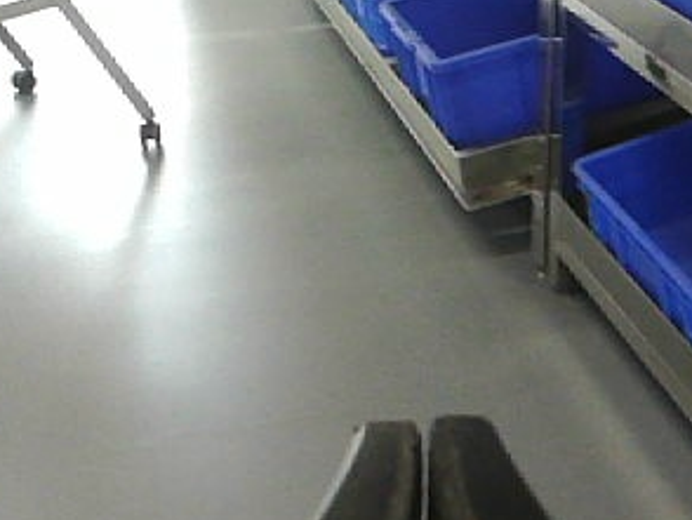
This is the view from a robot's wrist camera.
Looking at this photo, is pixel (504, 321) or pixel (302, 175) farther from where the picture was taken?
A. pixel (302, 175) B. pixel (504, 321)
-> A
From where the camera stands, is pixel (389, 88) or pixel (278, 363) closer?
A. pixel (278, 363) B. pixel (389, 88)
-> A
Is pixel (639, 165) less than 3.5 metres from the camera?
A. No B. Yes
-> B
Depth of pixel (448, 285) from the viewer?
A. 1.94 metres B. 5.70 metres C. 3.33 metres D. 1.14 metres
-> A
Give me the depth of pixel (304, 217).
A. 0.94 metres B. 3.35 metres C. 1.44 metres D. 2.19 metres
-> D
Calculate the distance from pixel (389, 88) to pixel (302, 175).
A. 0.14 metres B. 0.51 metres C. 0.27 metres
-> C
